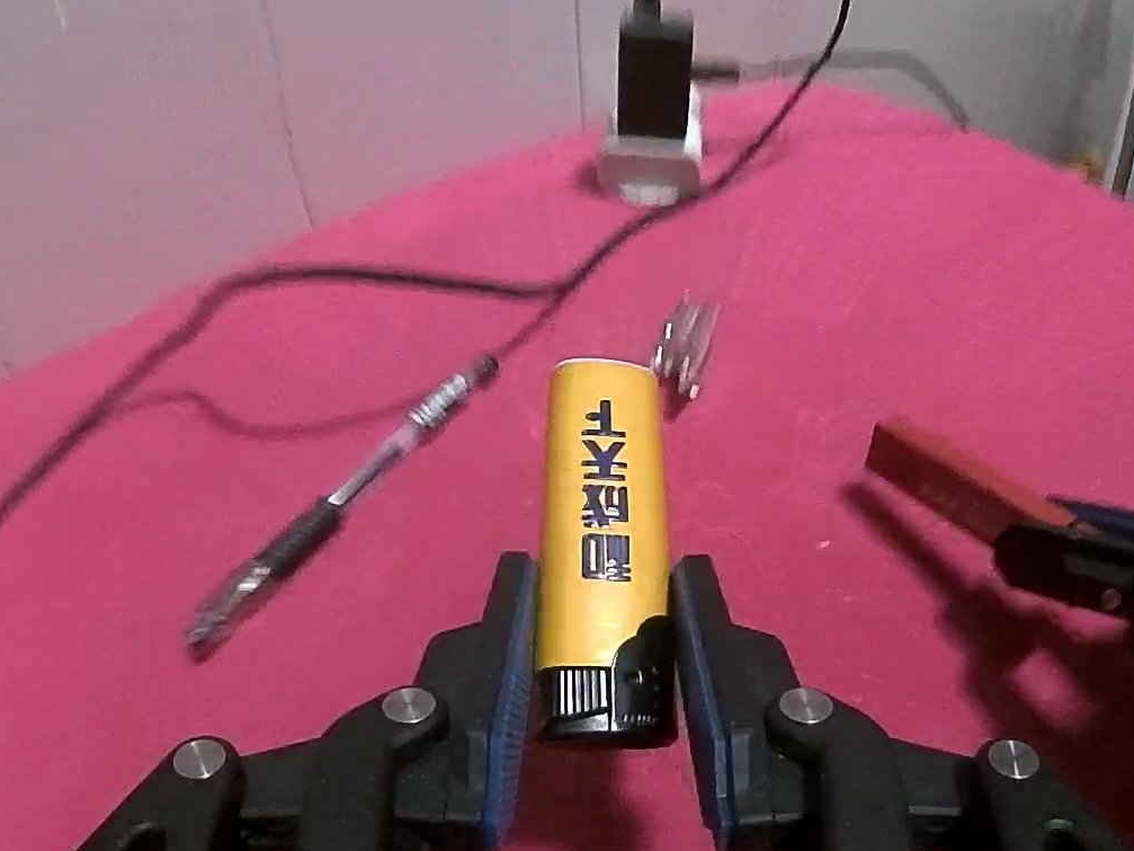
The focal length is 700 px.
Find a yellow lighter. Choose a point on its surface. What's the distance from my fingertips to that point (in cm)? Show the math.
Where the fingertips would meet: at (598, 594), depth: about 13.1 cm
Yellow lighter: at (606, 561), depth: about 11.8 cm
Ahead = object depth - fingertip depth = 11.8 - 13.1 = -1.3 cm
Right of the fingertips: about 0.1 cm
Down from the fingertips: about -0.9 cm
Total distance = sqrt(ahead^2 + right^2 + down^2) = sqrt((-1.3)^2 + 0.1^2 + (-0.9)^2) = 1.6 cm
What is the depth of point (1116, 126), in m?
1.427
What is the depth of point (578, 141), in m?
0.436
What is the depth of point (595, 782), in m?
0.150
